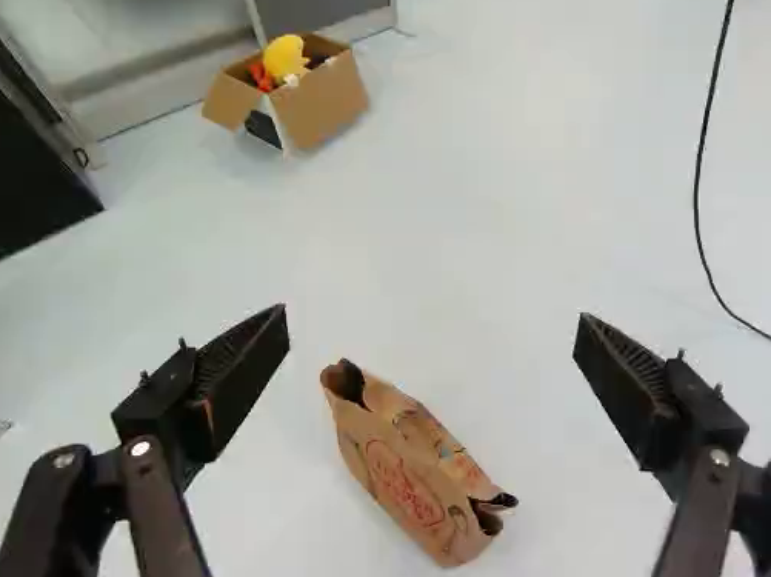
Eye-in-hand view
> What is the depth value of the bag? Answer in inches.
23.8 in
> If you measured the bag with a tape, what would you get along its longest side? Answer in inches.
14.3 in
